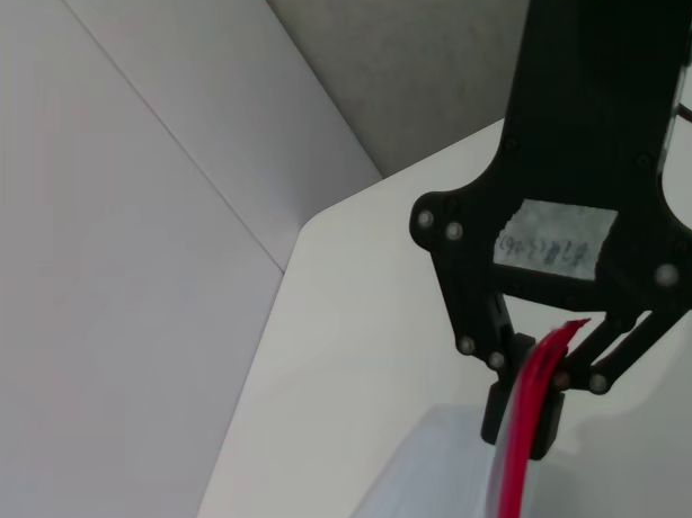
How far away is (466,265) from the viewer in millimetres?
134

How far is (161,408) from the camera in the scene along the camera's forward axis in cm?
47.0

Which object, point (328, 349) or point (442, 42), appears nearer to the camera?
point (328, 349)

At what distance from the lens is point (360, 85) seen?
89.1 centimetres

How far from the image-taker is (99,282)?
459mm

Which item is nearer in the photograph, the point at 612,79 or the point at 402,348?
the point at 612,79

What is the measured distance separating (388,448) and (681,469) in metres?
0.170

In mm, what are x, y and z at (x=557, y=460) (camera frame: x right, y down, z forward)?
(92, 88, 302)

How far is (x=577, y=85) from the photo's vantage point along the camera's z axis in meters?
0.124

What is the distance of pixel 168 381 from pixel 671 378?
32.5cm

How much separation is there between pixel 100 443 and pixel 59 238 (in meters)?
0.133

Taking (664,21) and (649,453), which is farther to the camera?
(649,453)

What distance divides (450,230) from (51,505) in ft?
1.086

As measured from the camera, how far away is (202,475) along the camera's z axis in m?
0.481

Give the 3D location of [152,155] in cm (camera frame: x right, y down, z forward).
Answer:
(-15.6, -8.3, 55.4)

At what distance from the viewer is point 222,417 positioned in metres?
0.521

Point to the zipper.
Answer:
(521, 467)

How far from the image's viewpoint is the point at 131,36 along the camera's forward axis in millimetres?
577
